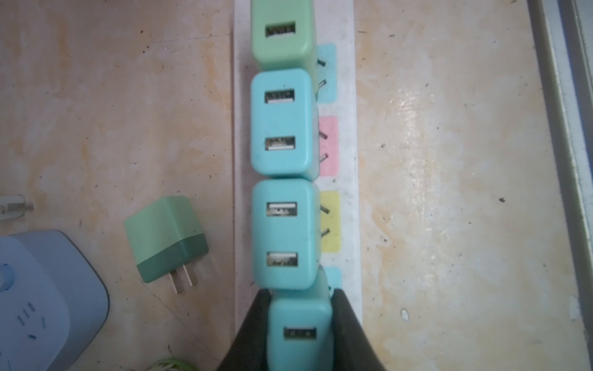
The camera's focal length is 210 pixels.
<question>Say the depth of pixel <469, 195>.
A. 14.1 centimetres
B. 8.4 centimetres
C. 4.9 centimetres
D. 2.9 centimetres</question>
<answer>A.</answer>
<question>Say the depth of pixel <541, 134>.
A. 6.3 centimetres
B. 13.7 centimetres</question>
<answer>B.</answer>
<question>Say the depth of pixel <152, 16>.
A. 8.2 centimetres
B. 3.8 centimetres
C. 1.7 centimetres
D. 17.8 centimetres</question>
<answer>D.</answer>
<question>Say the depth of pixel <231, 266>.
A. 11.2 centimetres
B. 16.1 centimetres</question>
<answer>B.</answer>
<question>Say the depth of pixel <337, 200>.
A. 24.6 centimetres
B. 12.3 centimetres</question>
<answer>B.</answer>
